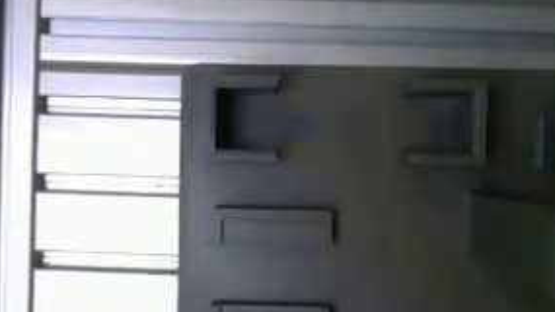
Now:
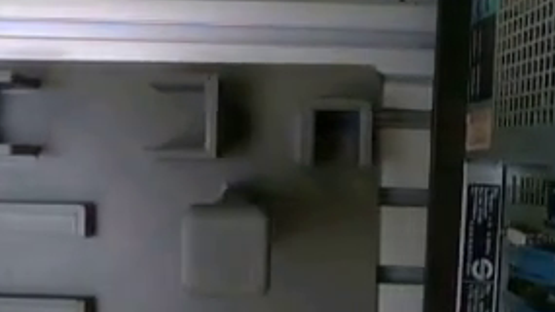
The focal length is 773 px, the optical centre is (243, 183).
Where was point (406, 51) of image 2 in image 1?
out of view
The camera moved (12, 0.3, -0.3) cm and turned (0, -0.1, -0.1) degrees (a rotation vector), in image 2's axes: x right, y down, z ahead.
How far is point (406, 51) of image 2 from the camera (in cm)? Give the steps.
In image 1: out of view, so can't triangulate
Depth: about 38.4 cm
